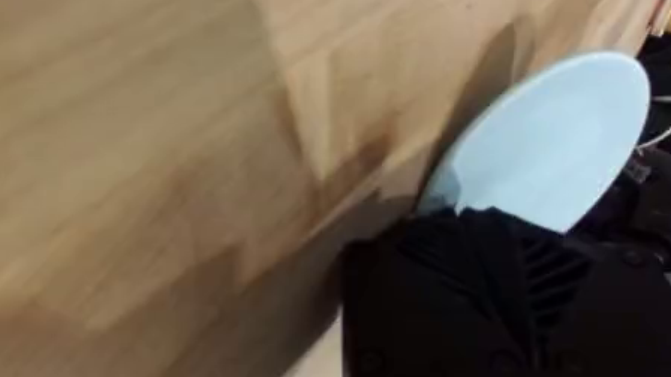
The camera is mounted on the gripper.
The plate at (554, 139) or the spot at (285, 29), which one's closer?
spot at (285, 29)
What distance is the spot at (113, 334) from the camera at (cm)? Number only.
8.5
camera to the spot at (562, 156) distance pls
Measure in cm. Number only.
20.5
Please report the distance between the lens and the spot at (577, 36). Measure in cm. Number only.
33.2
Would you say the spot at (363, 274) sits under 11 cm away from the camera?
no
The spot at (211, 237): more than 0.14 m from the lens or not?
no
